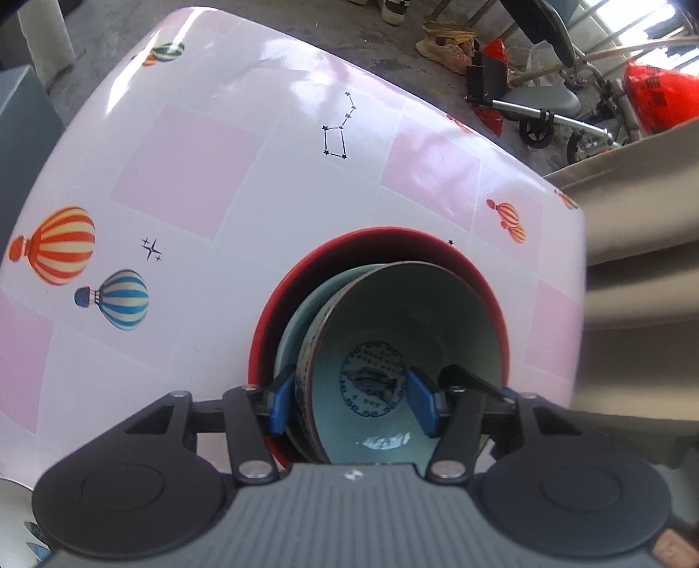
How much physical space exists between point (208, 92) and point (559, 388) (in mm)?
463

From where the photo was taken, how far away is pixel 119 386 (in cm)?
17.4

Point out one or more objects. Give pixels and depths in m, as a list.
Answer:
- red-rimmed bowl (280, 306): 0.147 m
- teal bowl (406, 323): 0.179 m

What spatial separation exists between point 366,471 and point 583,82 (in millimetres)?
1252

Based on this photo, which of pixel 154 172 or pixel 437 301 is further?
pixel 154 172

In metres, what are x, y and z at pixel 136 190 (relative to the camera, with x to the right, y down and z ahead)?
(-0.158, -0.080, 0.190)

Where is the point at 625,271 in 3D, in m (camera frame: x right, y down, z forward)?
(0.523, -0.053, 0.458)

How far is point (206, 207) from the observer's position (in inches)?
8.21

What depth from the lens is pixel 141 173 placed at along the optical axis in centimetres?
19.2

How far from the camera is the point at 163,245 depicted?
19.6 cm

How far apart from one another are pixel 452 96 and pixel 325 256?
1125 millimetres

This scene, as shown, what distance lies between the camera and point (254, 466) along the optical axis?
0.061m

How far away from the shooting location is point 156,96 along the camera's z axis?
0.646 feet

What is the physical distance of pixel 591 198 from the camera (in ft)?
1.516

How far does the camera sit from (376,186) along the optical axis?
0.256m

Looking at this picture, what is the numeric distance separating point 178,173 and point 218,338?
125 mm

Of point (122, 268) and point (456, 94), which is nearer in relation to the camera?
point (122, 268)

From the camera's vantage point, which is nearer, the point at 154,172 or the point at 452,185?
the point at 154,172
